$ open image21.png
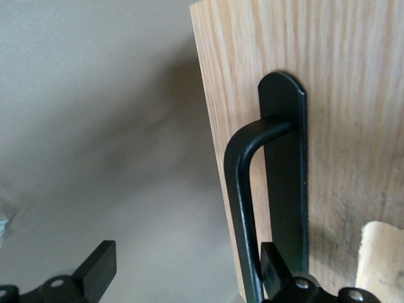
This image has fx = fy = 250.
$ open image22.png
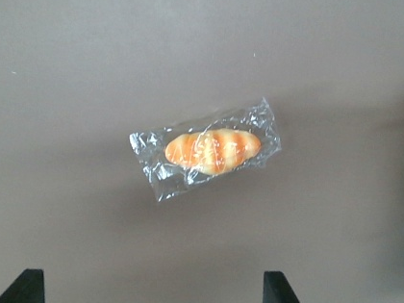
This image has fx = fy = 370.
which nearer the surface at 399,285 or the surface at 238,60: the surface at 238,60
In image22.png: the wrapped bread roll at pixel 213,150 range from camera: 55.7 cm
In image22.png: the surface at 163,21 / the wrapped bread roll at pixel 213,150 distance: 19.8 cm
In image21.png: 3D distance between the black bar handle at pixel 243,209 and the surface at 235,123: 6.5 cm
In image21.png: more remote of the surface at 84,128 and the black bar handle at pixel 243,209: the surface at 84,128
